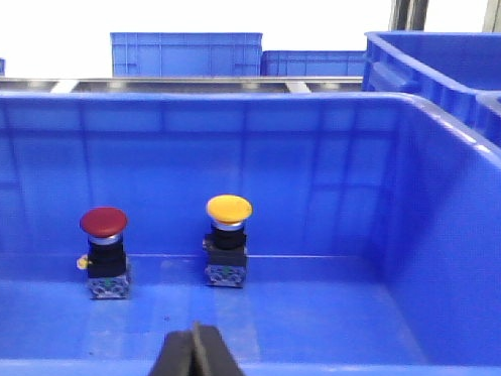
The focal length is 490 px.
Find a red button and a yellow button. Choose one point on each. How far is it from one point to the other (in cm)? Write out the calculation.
Red button: at (104, 223), depth ~ 39.1 cm
Yellow button: at (227, 211), depth ~ 40.1 cm
Difference in the image plane ~ 9.9 cm
Depth difference = 40.1 - 39.1 = 1.0 cm
Distance = sqrt(difference in the image plane**2 + depth difference**2) = sqrt(9.9**2 + 1.0**2) = 10.0 cm
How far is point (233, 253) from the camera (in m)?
0.414
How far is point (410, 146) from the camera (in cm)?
38.8
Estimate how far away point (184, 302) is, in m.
0.416
